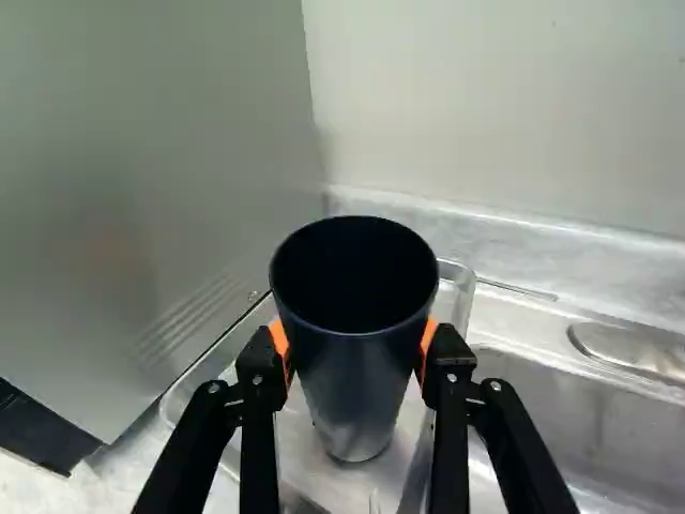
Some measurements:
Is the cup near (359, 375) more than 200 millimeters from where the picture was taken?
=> no
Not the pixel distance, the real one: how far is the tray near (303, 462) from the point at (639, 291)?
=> It comes to 428 millimeters.
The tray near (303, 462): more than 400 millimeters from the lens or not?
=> no
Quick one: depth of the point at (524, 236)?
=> Its depth is about 334 millimeters.
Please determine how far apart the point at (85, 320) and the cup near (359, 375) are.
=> Looks like 186 millimeters.
